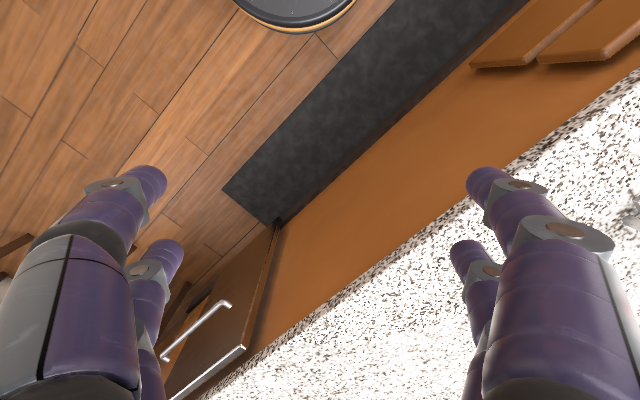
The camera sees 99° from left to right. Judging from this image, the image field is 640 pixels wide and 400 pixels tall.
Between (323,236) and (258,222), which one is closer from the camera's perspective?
(323,236)

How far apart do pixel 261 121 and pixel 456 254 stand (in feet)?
4.168

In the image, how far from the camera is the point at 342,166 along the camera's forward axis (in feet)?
4.199

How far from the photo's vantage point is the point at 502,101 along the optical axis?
0.690 m

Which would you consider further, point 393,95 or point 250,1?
point 393,95

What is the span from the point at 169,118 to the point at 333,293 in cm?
115.5

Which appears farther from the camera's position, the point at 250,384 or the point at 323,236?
the point at 323,236

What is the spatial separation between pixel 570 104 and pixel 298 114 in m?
0.975

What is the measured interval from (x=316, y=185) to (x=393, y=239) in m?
0.800

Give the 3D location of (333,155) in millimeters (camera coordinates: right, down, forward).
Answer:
(67, -220, 1354)

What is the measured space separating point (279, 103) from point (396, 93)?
0.535m

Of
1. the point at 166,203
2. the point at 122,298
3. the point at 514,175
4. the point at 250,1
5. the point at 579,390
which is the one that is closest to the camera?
the point at 579,390

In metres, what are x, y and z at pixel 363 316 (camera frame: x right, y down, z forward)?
(0.095, 0.255, 0.600)

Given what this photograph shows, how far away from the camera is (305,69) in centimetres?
121.4

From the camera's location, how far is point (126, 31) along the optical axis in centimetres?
115.5

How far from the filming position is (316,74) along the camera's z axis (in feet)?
4.009

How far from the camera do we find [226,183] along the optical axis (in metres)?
1.417

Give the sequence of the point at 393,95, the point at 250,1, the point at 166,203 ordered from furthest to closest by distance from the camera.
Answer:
1. the point at 166,203
2. the point at 393,95
3. the point at 250,1

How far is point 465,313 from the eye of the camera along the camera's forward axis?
59.6cm

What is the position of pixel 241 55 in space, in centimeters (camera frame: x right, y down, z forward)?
(-34.1, -62.8, 119.1)

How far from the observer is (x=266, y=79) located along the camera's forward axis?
123.0 centimetres

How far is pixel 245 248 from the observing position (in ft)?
4.842

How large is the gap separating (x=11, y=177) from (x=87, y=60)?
79.3 cm
